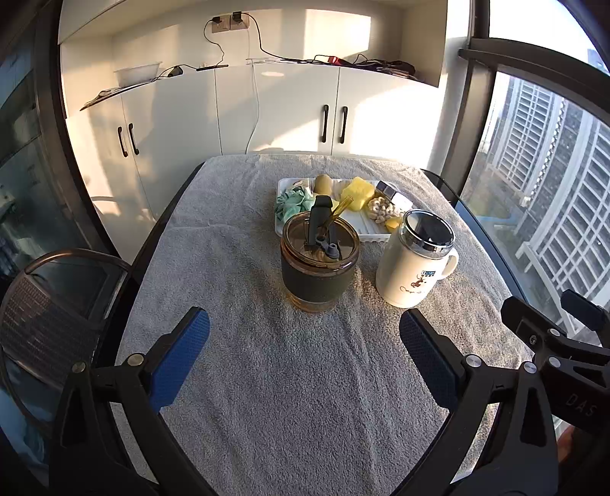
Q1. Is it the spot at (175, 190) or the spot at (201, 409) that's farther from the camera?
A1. spot at (175, 190)

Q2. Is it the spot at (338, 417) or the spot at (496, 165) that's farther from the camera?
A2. spot at (496, 165)

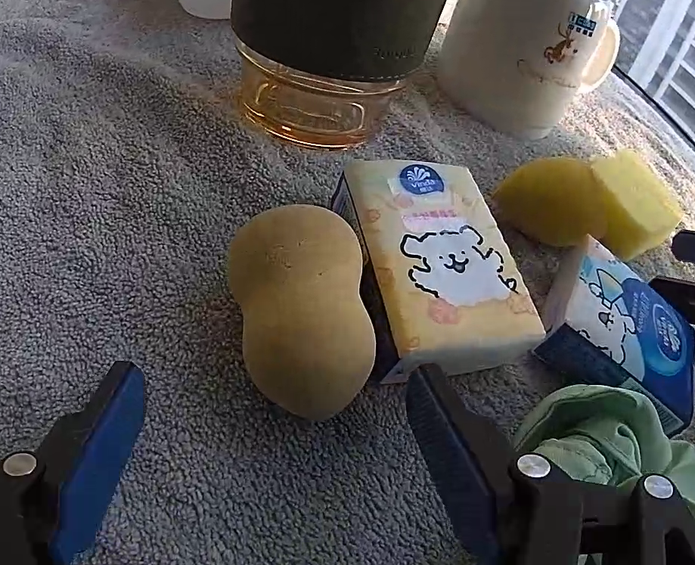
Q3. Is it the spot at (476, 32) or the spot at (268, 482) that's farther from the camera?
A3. spot at (476, 32)

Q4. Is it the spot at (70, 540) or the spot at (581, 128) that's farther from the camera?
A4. spot at (581, 128)

